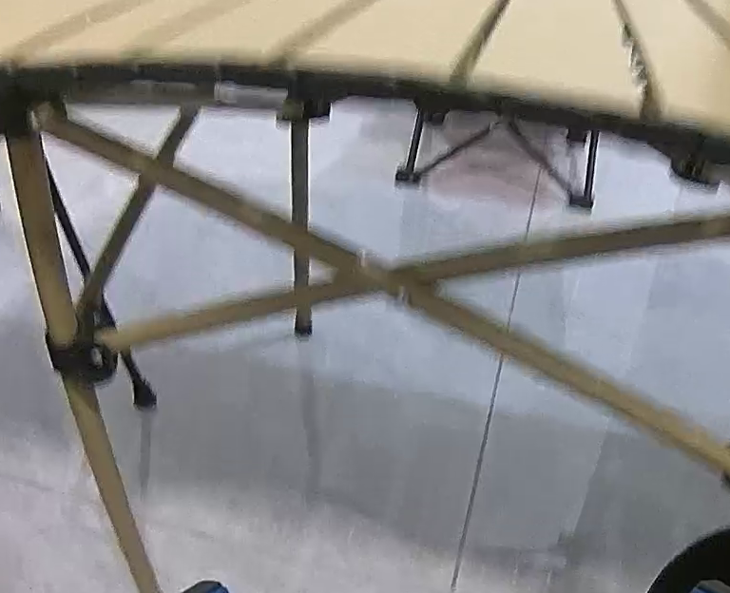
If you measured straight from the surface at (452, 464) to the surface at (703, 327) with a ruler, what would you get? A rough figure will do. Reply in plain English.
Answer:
The distance from the surface at (452, 464) to the surface at (703, 327) is 47 centimeters.
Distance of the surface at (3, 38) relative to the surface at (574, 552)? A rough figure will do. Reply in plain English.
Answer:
The distance of the surface at (574, 552) from the surface at (3, 38) is about 62 centimeters.
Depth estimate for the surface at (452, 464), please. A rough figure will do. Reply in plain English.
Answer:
The range from the camera to the surface at (452, 464) is 72 centimeters.
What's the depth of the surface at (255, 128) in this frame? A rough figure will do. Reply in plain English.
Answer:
As far as I can tell, the surface at (255, 128) is 147 centimeters from the camera.
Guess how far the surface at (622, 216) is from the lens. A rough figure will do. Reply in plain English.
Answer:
The camera is separated from the surface at (622, 216) by 120 centimeters.
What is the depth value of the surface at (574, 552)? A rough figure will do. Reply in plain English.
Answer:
The surface at (574, 552) sits 63 centimeters from the camera.
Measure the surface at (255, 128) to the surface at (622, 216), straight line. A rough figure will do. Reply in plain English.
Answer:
From the surface at (255, 128) to the surface at (622, 216) it is 76 centimeters.
